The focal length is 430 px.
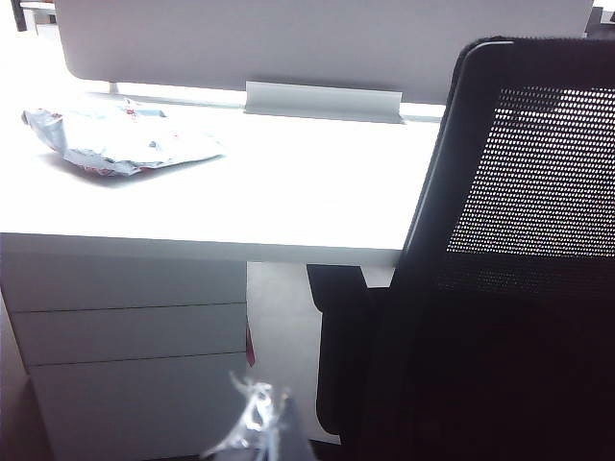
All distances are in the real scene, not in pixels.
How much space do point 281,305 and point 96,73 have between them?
919mm

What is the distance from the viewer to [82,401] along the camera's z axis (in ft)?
3.052

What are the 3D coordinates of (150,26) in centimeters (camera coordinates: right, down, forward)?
(-38.2, -47.5, 101.4)

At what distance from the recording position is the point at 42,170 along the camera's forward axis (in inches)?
24.31

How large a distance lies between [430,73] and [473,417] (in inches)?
32.08

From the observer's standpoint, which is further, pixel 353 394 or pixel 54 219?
pixel 353 394

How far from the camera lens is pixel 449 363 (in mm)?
549

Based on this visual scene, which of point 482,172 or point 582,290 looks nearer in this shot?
point 482,172

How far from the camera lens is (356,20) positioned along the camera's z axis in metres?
1.014

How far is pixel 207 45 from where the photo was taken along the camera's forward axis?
1036 millimetres

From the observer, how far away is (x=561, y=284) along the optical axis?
474 mm

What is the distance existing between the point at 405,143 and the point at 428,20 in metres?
0.342

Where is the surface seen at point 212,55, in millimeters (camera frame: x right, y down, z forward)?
(-246, -423, 1048)

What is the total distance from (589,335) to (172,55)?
1.011m

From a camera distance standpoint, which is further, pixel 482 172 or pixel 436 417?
pixel 436 417

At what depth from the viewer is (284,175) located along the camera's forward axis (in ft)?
2.224

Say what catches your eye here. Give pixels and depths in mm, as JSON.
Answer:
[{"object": "crumpled packet", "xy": [120, 139], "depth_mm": 646}]

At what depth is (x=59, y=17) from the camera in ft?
3.308
